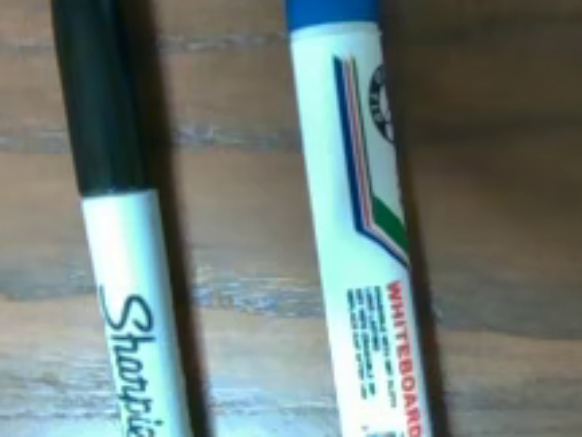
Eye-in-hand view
Input: Estimate how far from the lens the black Sharpie is. (Unit: meters) Reply in plain English. Write "skip" for anything that's not in the picture.
Output: The distance between the lens and the black Sharpie is 0.15 meters.
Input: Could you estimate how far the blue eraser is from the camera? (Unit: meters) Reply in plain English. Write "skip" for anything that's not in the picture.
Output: skip
Input: distance from camera to the blue whiteboard marker? (Unit: meters) Reply in plain English. Write "skip" for anything that's not in the picture.
Output: The blue whiteboard marker is at a depth of 0.14 meters.
